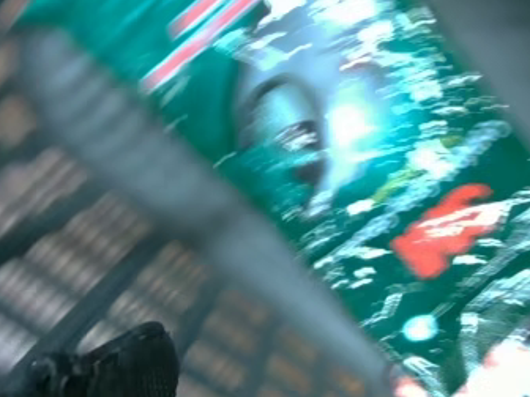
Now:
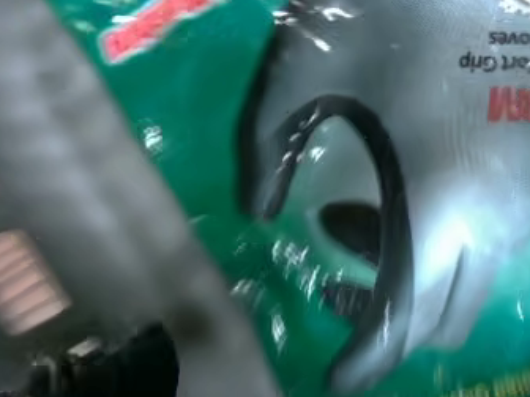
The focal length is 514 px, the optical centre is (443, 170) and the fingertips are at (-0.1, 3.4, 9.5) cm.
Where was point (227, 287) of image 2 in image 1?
[236, 194]
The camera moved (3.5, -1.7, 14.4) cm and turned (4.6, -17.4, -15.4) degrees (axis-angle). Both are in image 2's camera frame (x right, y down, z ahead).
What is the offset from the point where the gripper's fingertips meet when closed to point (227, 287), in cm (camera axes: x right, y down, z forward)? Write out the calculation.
In image 1: (236, 194)
Lens distortion: small
Without the rotation = (236, 194) rotated by (-4.6, 17.4, 15.4) degrees = (396, 200)
Parallax in x = 396 - 227 = 169 px
Pixels from centre = 396 - 443 = -47 px
Depth = (focal length * move right - pixels from centre * move ahead) / parallax = (514 * 3.5 - (-47) * 14.4) / 169 = (1799 - (-676.8)) / 169 = 2475.8 / 169 = 14.6 cm
Right of the camera = (x - centre x) * depth / focal length = (227 - 443) * 14.6 / 514 = -6.1 cm
Down from the camera = (y - centre y) * depth / focal length = (287 - 170) * 14.6 / 514 = 3.3 cm
Offset = (right, down, depth) - fingertips = (-6.1, 3.3, 14.6) - (-0.1, 3.4, 9.5) = (-6.0, -0.1, 5.1) cm
Between the fingers? no
